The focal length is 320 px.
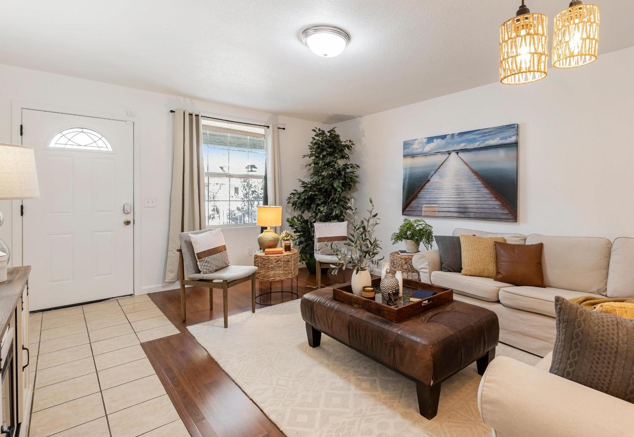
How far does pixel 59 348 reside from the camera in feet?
8.40

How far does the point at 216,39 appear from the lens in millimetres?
2637

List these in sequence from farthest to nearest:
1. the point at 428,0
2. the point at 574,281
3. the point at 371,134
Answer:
the point at 371,134, the point at 574,281, the point at 428,0

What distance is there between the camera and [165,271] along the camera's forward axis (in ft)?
13.5

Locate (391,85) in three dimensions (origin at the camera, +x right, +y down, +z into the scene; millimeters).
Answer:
(866, -1540, 3695)

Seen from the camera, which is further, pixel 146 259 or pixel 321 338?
pixel 146 259

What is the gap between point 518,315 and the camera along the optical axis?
2.54 meters

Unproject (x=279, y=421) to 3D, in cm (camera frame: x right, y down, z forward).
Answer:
(-21, 111, 174)

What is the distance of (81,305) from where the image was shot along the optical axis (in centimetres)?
360

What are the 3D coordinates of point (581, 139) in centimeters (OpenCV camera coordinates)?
(247, -74, 298)

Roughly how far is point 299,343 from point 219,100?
3.30m

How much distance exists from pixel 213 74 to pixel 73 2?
52.4 inches

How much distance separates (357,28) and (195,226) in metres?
3.05

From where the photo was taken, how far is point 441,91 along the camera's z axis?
3891 mm

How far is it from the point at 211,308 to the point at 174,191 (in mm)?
1615

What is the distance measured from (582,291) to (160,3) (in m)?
3.89

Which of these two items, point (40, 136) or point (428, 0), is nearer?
point (428, 0)

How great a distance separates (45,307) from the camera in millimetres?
3428

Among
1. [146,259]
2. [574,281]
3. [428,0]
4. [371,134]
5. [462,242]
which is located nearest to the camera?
[428,0]

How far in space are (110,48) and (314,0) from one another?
6.28 feet

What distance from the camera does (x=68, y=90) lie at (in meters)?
3.46

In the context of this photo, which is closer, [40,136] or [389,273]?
[389,273]

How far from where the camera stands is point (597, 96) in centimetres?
288
